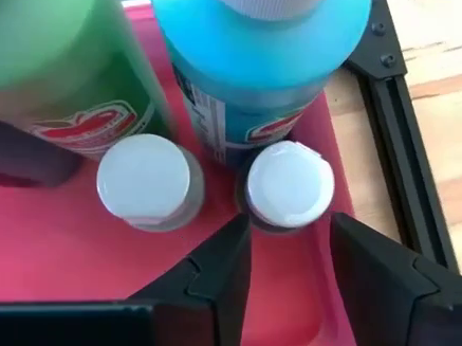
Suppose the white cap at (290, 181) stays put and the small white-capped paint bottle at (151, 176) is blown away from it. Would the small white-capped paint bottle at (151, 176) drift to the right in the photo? No.
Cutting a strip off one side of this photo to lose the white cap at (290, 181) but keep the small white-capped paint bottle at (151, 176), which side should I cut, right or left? Right.
